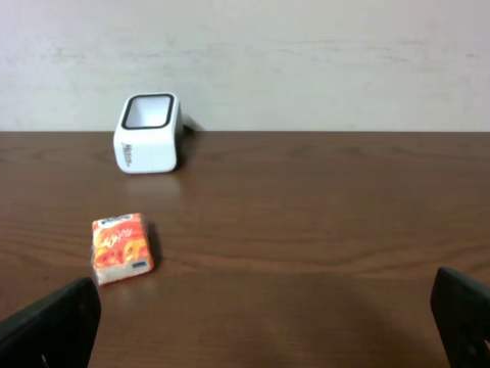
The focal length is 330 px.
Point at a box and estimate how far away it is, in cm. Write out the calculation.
Position in the image: (120, 245)
Edges: (92, 254), (148, 241)
Size in pixels = sqrt((148 - 92)^2 + (254 - 241)^2) = 57 px
Real size ≈ 5.2 cm
Depth = focal length * real size / size in pixels = 330 * 5.2 / 57 = 30.1 cm
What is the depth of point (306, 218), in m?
0.39
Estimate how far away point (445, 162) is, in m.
0.49
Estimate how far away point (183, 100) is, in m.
0.59
